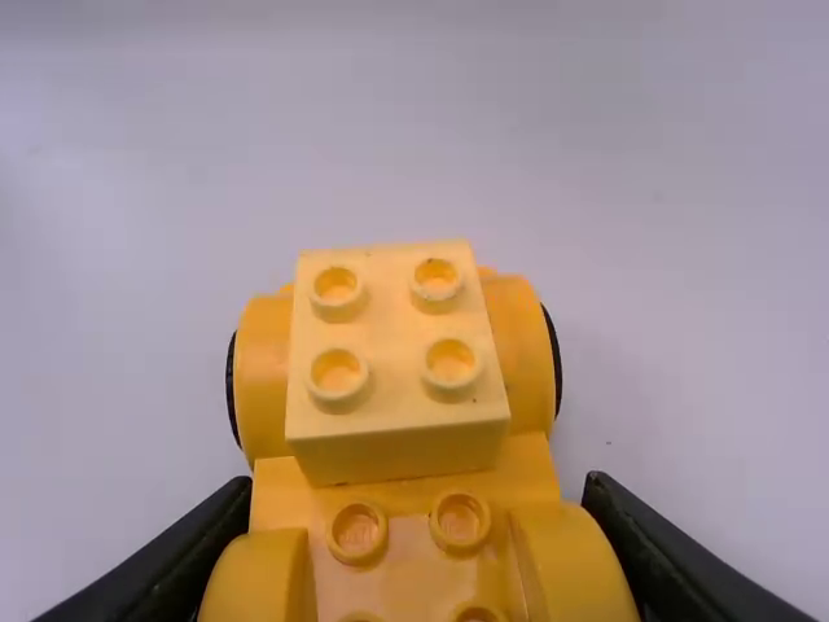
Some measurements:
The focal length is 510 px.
### Is the pale yellow block located at (394, 349) less than 8 cm away from the gripper tips or not?
Yes

